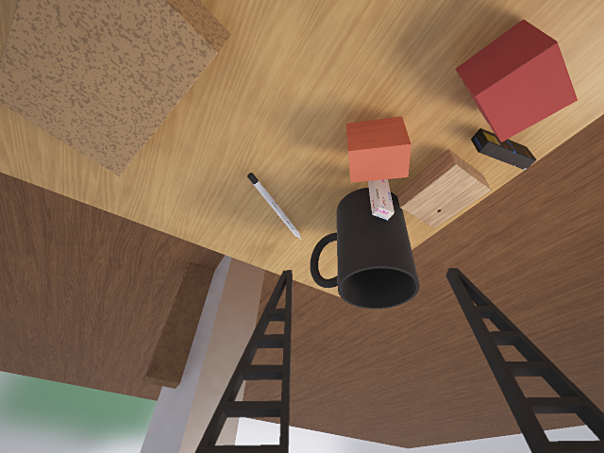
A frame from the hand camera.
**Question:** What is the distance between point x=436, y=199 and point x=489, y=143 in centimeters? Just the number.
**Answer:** 7.1

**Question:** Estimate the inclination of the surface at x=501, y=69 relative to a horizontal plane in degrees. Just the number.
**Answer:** 90

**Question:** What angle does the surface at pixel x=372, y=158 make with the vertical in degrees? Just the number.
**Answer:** 90

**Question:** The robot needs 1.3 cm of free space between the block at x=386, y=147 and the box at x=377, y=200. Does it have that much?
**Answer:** Yes.

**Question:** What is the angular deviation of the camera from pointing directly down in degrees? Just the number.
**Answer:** 47

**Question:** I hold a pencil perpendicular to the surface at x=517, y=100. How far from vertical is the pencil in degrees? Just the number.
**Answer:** 0

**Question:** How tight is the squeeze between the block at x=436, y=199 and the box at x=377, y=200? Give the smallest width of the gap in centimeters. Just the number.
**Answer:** 2.2

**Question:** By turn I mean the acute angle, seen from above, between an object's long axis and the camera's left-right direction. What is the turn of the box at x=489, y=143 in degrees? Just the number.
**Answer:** 19

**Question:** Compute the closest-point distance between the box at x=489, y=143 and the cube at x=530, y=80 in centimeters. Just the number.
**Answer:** 1.6

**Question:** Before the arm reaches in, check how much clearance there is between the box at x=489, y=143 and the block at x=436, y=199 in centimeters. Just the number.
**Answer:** 1.9

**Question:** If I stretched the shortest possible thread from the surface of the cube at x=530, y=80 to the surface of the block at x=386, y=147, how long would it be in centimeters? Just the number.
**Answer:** 5.3

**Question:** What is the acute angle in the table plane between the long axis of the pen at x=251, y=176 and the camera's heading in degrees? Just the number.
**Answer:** 32

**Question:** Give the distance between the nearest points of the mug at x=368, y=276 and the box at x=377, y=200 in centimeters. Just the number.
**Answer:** 0.5

